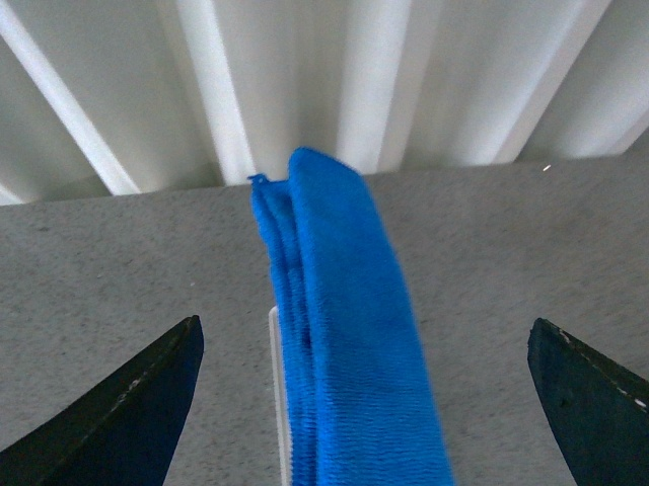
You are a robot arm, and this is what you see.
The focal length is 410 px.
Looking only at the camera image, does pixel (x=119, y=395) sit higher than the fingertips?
No
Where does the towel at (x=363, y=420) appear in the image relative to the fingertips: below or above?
Below
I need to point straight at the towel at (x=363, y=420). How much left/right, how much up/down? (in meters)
0.011 m to the right; 0.109 m down
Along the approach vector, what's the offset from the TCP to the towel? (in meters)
Around 0.057 m
